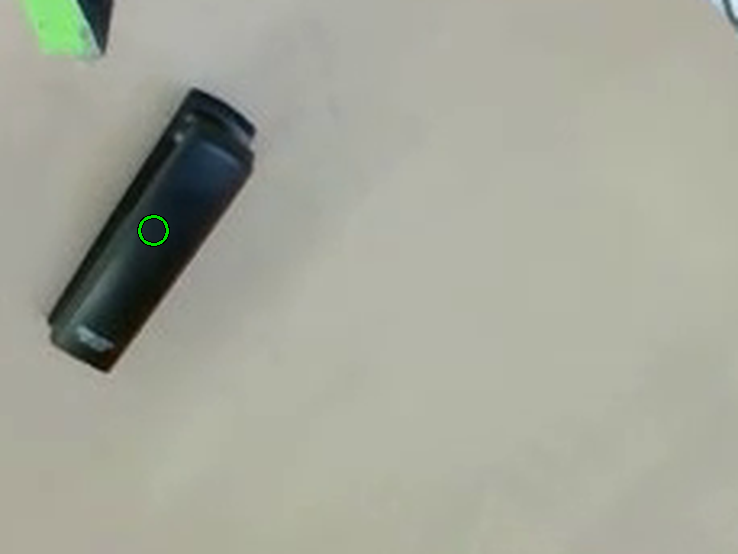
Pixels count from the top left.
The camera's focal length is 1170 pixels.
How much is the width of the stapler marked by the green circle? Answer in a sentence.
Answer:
The breadth of the stapler marked by the green circle is about 3.4 centimetres.
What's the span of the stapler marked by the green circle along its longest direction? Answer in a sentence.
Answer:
In real life, the stapler marked by the green circle is about 11.7 centimetres long.
